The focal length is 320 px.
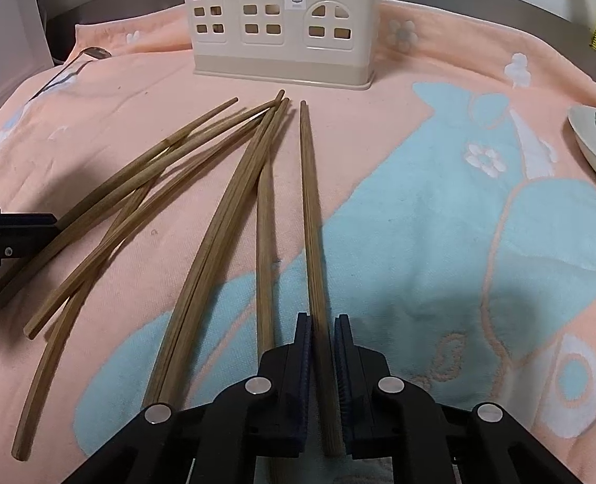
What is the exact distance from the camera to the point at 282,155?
20.3 cm

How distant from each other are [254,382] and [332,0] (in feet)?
0.878

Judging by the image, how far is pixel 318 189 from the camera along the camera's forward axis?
0.182 metres

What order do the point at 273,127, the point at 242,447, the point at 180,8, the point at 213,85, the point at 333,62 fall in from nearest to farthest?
the point at 242,447 → the point at 273,127 → the point at 333,62 → the point at 213,85 → the point at 180,8

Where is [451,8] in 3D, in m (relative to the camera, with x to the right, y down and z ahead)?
(0.168, -0.265, 0.263)

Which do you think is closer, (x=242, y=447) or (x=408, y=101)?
(x=242, y=447)

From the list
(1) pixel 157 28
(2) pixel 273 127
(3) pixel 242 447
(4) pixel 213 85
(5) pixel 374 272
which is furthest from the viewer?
(1) pixel 157 28

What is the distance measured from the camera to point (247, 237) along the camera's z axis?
6.31 inches

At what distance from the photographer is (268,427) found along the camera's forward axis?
0.065 meters

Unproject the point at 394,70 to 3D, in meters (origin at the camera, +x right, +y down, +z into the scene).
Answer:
(0.101, -0.186, 0.302)

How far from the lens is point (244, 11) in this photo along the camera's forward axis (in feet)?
0.767

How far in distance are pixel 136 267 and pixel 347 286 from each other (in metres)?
0.105

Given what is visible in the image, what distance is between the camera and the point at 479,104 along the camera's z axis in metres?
0.260

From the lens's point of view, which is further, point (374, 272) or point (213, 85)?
point (213, 85)

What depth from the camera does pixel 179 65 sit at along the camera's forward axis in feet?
1.078

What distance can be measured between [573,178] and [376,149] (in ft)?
0.577

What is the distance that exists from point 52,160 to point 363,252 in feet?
0.900

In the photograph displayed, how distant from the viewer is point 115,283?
144 mm

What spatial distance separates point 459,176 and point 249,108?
0.555 ft

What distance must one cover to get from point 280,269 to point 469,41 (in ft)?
1.105

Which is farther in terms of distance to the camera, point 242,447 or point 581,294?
point 581,294

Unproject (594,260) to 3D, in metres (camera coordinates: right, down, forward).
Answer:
(0.184, 0.012, 0.138)

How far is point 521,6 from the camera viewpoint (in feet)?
0.734
